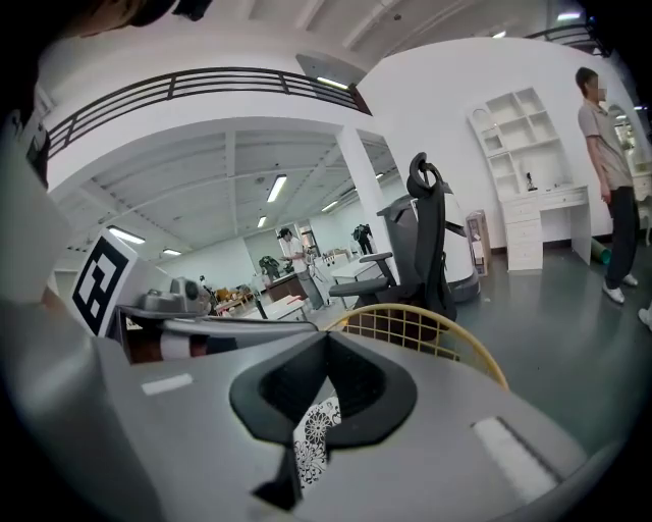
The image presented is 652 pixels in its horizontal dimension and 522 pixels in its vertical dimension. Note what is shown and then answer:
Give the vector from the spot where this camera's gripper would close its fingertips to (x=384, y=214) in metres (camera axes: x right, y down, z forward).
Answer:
(0.523, -0.459, 1.264)

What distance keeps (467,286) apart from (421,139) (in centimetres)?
213.5

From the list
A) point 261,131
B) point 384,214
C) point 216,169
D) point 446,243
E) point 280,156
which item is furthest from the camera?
point 280,156

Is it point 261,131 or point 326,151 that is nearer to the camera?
point 261,131

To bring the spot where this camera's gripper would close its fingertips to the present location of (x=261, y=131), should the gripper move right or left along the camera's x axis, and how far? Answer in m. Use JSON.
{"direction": "left", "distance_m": 0.905}

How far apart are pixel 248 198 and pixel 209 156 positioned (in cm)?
193.3

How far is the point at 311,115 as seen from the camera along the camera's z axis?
4.880 feet

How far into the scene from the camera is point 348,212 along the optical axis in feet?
18.238

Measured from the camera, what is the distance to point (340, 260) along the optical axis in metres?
4.808

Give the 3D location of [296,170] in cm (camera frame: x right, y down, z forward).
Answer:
(-72.1, -192.8, 310.6)

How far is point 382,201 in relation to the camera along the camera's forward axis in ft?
6.309

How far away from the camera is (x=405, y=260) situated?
129.8 centimetres

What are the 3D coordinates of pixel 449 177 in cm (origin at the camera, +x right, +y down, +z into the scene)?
(165.0, -109.9, 165.7)

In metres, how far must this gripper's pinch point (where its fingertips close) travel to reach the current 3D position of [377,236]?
2.023

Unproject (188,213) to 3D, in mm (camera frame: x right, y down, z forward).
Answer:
(-3193, -1007, 2709)

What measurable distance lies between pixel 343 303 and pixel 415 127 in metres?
2.800

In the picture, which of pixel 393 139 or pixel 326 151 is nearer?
pixel 393 139

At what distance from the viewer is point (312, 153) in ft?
8.705

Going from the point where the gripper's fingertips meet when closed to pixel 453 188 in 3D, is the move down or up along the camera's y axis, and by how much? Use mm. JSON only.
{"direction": "up", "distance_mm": 1010}

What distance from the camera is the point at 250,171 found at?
2465 millimetres

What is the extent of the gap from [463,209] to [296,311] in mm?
2422

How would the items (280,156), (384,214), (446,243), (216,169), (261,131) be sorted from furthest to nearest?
(280,156) → (216,169) → (261,131) → (384,214) → (446,243)

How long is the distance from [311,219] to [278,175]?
2.914 meters

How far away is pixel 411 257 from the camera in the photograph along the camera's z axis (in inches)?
48.72

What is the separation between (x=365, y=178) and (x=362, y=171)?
10.6cm

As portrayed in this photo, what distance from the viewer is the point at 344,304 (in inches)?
79.68

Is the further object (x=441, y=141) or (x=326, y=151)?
(x=326, y=151)
